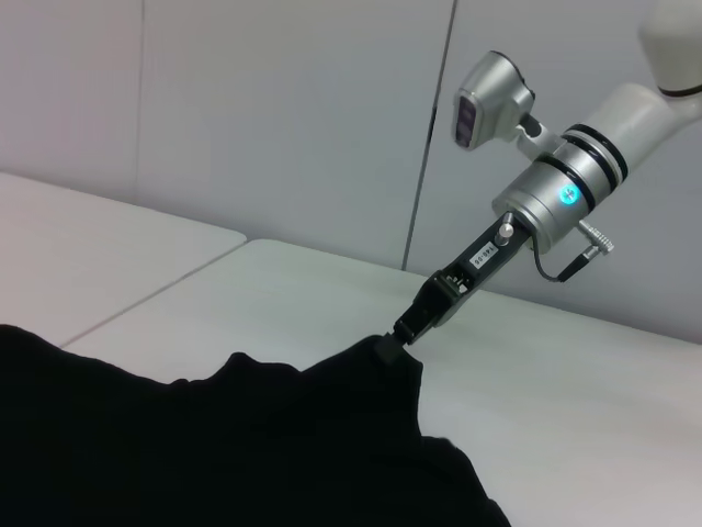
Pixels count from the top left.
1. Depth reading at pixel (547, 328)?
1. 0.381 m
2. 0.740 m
2.
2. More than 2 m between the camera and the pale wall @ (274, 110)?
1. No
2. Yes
1.
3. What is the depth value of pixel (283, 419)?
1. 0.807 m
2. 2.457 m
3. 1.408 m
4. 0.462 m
4.
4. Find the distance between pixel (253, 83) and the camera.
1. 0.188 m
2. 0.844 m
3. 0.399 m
2.
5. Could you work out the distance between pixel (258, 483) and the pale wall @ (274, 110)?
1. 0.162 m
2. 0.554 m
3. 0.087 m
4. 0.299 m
2.
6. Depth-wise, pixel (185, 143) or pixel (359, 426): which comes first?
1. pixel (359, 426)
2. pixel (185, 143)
1.
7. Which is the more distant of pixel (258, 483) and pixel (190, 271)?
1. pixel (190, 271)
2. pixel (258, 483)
1.
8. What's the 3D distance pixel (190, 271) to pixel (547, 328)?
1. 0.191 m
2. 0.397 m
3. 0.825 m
2.
